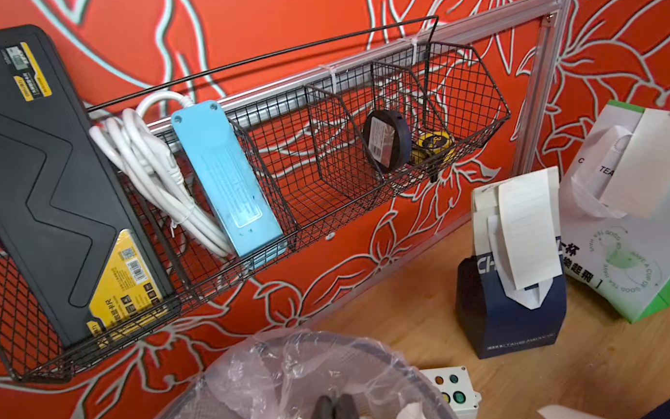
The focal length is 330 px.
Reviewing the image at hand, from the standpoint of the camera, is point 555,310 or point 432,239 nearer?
point 555,310

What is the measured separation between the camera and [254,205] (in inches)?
13.06

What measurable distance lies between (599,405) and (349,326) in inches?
14.67

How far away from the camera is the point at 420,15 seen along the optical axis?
51.3cm

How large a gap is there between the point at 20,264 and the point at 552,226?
572mm

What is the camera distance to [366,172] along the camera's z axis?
1.813 ft

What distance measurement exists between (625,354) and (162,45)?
2.383 ft

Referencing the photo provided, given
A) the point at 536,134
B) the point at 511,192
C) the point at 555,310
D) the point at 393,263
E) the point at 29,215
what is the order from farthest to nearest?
the point at 536,134 > the point at 393,263 > the point at 555,310 > the point at 511,192 > the point at 29,215

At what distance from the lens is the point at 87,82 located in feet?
1.039

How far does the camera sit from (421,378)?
23.0cm

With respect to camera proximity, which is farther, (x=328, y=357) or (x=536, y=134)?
(x=536, y=134)

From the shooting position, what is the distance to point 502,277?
447 mm

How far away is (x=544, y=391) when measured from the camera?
0.457 meters

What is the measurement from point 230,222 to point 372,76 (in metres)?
0.277

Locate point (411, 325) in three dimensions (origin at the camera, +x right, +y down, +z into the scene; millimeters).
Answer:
(138, 195, 575)

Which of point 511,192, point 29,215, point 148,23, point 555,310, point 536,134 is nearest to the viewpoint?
point 29,215

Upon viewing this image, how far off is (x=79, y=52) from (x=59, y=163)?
111 mm

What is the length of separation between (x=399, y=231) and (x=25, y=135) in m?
0.594

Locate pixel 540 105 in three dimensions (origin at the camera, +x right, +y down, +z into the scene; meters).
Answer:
(0.483, -0.227, 0.778)

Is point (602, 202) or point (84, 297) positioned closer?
point (84, 297)

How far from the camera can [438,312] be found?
0.586 metres

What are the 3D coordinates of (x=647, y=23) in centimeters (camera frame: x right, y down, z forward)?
(55.2, -30.6, 58.9)

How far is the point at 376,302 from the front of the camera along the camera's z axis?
0.624 metres
